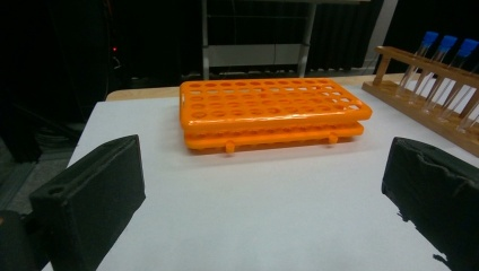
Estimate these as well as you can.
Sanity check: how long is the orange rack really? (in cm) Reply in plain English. About 24.2 cm, I think.
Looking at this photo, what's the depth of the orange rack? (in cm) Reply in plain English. The camera is 29.1 cm from the orange rack.
